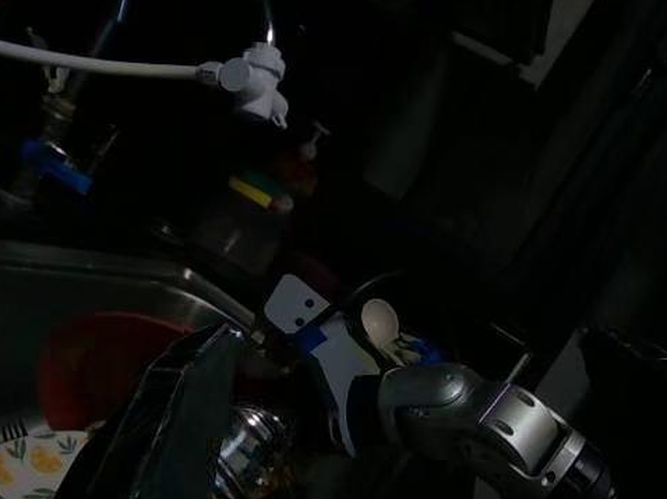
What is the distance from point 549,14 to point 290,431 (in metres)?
0.625

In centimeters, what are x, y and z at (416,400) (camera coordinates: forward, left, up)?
(35.7, -5.4, -9.7)

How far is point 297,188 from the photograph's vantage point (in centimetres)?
96.9

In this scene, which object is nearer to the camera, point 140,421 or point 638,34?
point 140,421

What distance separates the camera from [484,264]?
95.1cm

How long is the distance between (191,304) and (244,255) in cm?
19.0

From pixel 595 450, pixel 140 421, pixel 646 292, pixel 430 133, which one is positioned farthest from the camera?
pixel 430 133

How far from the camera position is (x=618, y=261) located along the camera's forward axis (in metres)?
0.862

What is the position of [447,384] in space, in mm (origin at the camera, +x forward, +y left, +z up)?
(353, -73, -85)

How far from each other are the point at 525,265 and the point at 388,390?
0.636 metres

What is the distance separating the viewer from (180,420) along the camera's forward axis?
79 millimetres

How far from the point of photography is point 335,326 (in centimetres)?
37.2

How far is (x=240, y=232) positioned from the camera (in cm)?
88.9

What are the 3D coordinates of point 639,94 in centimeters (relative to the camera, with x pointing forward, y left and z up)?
(83.6, -46.2, 23.5)

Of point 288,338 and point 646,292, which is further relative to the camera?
point 646,292

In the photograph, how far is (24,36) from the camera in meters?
0.503

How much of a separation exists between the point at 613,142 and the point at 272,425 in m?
0.779

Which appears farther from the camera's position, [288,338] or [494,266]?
[494,266]

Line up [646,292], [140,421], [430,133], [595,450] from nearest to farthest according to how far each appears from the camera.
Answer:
[140,421] → [595,450] → [646,292] → [430,133]

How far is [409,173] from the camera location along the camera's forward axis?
1.002 meters

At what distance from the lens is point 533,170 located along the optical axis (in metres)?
0.949

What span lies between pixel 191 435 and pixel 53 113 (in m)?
0.532

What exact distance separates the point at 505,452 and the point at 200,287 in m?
0.531
